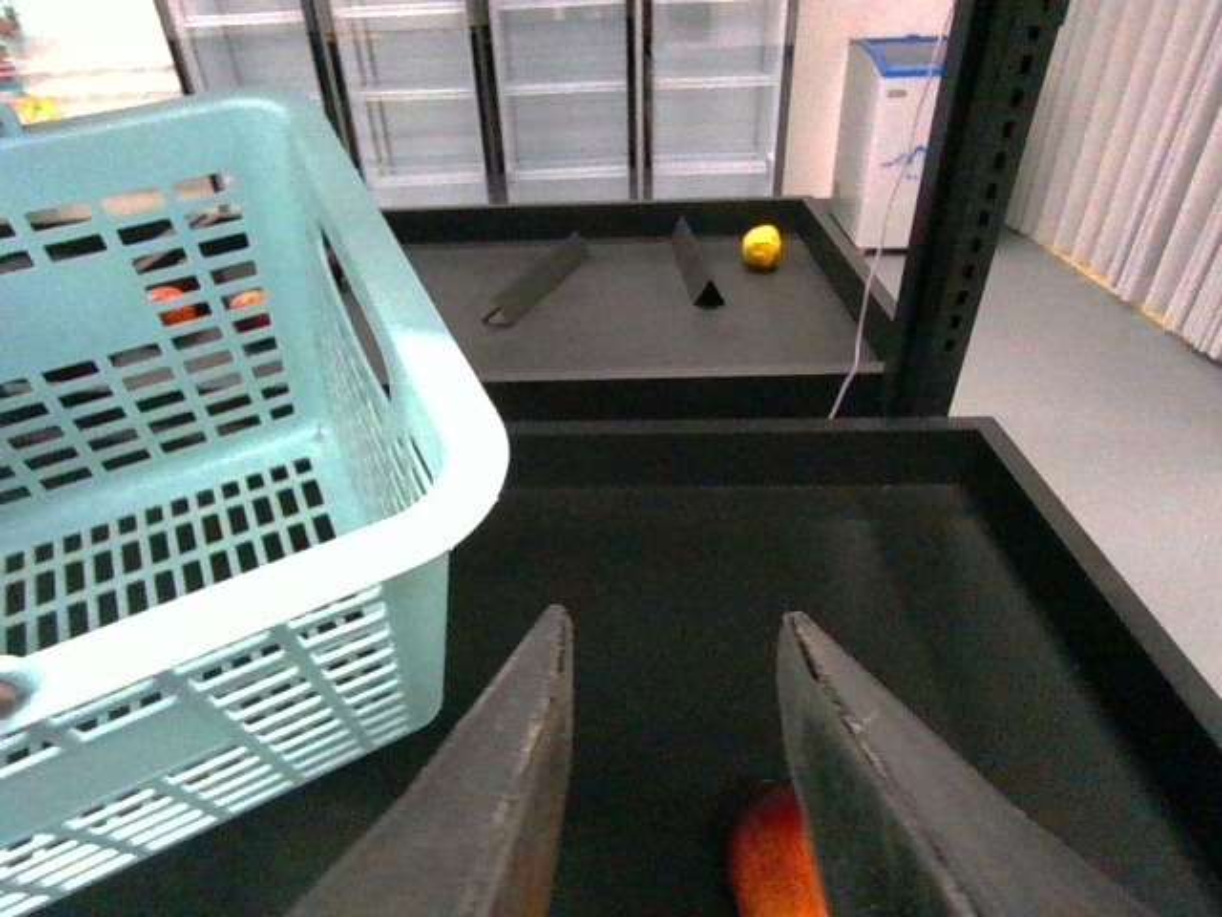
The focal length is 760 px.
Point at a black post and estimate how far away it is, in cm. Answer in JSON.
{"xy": [1003, 39], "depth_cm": 58.9}
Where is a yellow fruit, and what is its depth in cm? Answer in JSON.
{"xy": [760, 243], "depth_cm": 128.7}
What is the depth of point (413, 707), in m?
0.281
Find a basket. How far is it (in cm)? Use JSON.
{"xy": [231, 516], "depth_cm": 41.6}
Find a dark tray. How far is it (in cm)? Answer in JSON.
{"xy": [919, 539], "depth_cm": 71.6}
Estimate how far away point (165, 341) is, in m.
0.358
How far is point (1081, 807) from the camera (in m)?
0.489
